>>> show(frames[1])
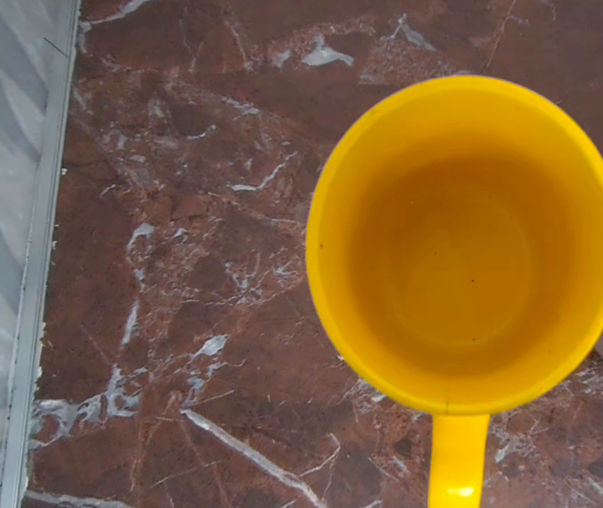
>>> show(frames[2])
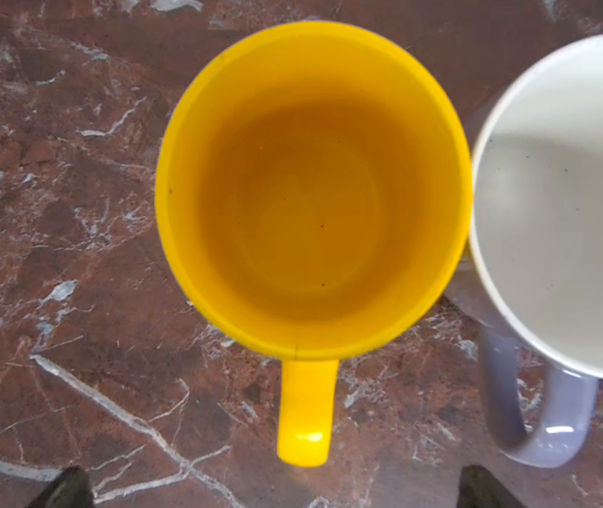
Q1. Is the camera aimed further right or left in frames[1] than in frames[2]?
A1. left

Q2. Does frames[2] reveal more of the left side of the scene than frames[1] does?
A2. no

